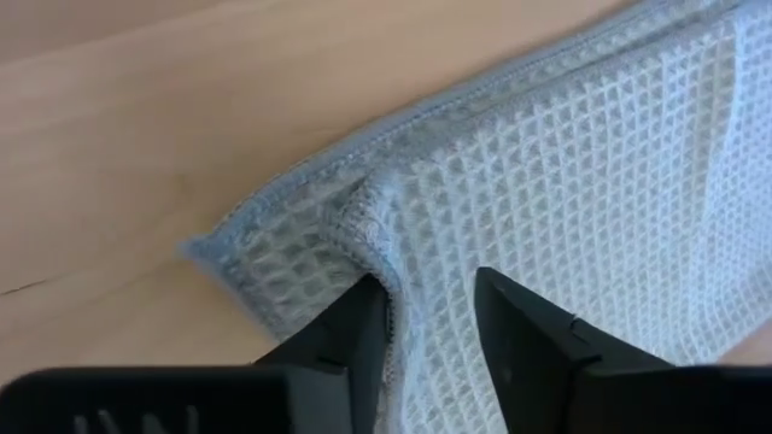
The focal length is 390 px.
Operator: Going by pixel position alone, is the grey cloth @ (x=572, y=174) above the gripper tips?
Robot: yes
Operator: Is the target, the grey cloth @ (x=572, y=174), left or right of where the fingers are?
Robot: right
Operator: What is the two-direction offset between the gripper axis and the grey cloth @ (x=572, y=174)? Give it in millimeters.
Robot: right by 52 millimeters, up by 25 millimeters
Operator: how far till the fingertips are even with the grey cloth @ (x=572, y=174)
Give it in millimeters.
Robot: 34 millimeters
